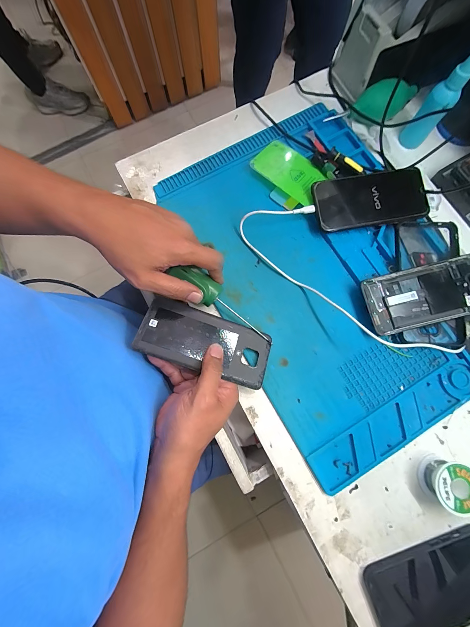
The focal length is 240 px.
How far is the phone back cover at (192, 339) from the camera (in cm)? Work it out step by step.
Edge pixels: (142, 320), (267, 364)
Real span parallel to the image plane: about 16.5 cm
Apparent span = sqrt((267 - 142)^2 + (364 - 320)^2) = 133 px
Distance = focal length * real span / apparent span = 240 * 16.5 / 133 = 29.8 cm
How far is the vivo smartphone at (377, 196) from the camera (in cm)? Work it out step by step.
Edge pixels: (315, 208), (425, 192)
Real span parallel to the image plane: about 15.6 cm
Apparent span = sqrt((425 - 315)^2 + (208 - 192)^2) = 111 px
Distance = focal length * real span / apparent span = 240 * 15.6 / 111 = 33.7 cm
